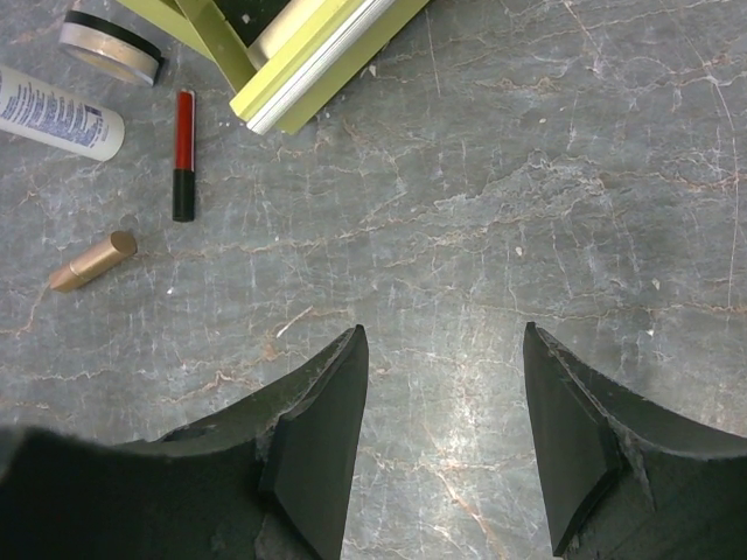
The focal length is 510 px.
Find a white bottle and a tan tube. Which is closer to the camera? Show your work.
White bottle: at (7, 99), depth ≈ 34.4 cm
Tan tube: at (107, 253), depth ≈ 38.3 cm
Comparison: 34.4 < 38.3
Answer: white bottle
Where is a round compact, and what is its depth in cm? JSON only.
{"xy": [97, 41], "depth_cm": 35.7}
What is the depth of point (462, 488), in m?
0.28
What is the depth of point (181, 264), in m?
0.38
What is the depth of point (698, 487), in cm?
4.7
